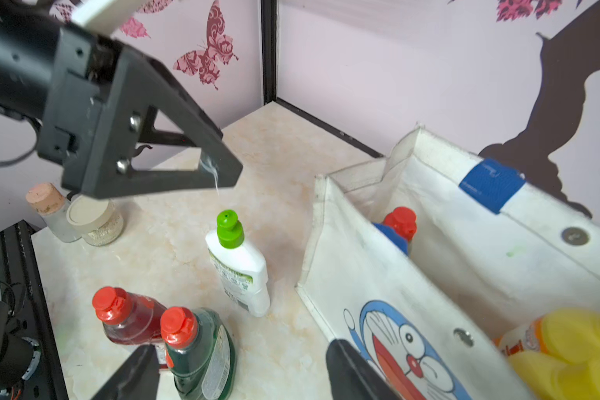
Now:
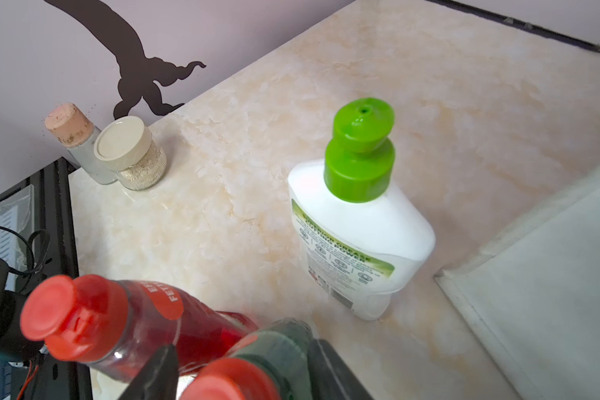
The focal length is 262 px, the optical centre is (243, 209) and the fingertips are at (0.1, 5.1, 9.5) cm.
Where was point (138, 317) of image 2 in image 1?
[136, 306]
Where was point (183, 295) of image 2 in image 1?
[152, 299]
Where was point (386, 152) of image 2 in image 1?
[239, 229]
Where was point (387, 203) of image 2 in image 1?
[243, 248]
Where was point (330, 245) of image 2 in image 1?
[227, 270]
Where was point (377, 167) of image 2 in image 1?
[235, 234]
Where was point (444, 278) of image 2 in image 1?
[298, 287]
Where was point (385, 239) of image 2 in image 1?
[245, 264]
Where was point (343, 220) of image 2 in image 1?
[228, 257]
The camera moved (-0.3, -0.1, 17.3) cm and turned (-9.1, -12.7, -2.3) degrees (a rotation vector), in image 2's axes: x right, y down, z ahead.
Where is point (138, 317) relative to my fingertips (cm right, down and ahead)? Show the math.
Match in image 1: (136, 306)
Lens distortion: small, but non-square pixels can throw off triangulation
Estimated depth ≈ 11.3 cm
Right of the camera ≈ -4.5 cm
Down from the camera ≈ 4.4 cm
Offset = (right, down, depth) − fingertips = (-4.5, 4.4, 11.3) − (0.1, 5.1, 9.5) = (-4.6, -0.7, 1.8) cm
Between the fingers? no
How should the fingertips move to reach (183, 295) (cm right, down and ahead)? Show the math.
Match in image 1: (152, 299)
Lens distortion: small, but non-square pixels can throw off triangulation
Estimated depth ≈ 14.2 cm
Right of the camera ≈ -3.3 cm
Down from the camera ≈ 4.3 cm
Offset = (right, down, depth) − fingertips = (-3.3, 4.3, 14.2) − (0.1, 5.1, 9.5) = (-3.4, -0.8, 4.7) cm
Between the fingers? no
